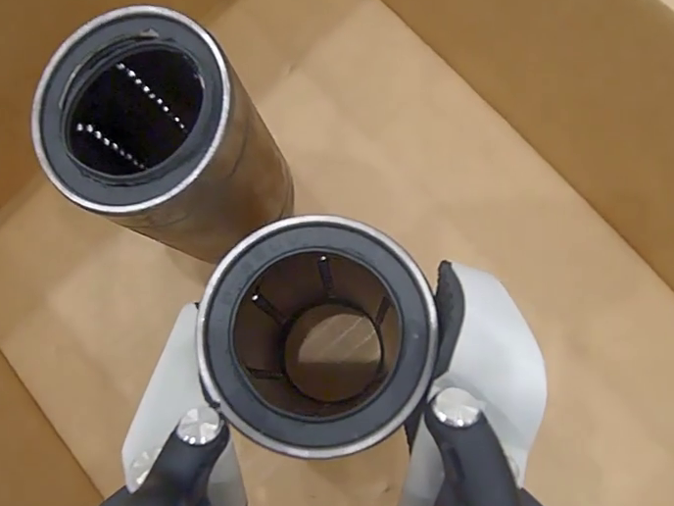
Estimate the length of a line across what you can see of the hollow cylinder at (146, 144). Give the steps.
Physical span ≈ 4.9 cm
Endpoints: (65, 194), (243, 87)
Span in pixels = √((243 − 65)² + (194 − 87)²) = 208 px
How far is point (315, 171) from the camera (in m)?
0.175
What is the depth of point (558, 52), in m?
0.133
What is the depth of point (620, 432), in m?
0.156
